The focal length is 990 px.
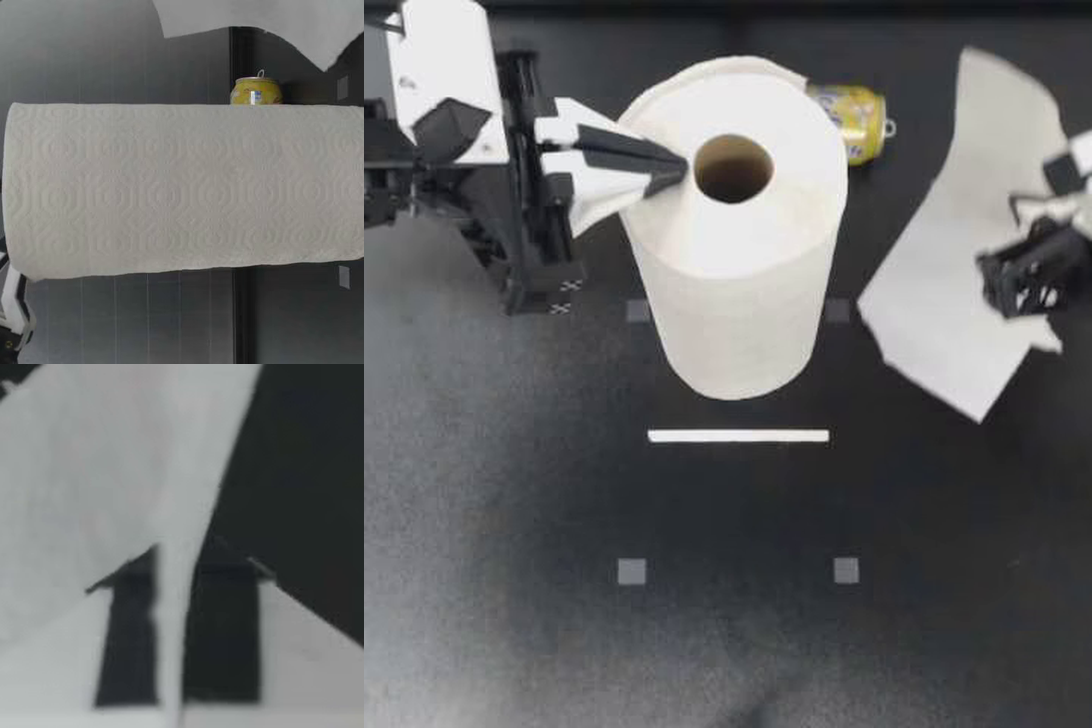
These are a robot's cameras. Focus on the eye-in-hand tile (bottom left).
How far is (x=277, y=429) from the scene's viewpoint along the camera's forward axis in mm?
262

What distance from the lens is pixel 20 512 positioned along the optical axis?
0.23 metres

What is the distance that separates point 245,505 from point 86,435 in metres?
0.04

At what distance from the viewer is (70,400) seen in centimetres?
25.0

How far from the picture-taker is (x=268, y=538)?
25.1 centimetres

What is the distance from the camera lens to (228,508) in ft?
0.83

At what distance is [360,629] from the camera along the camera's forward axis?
0.798ft

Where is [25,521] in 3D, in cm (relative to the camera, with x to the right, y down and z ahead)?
(-3.6, -0.6, 23.0)

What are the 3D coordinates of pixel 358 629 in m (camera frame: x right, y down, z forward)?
(0.043, 0.021, 0.243)

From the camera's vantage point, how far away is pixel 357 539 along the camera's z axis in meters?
0.25

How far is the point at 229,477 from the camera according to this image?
0.26 metres

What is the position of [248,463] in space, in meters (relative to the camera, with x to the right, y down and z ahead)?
(0.017, -0.021, 0.258)

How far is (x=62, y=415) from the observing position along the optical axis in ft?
0.81

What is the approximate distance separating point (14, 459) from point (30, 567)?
1.20 inches
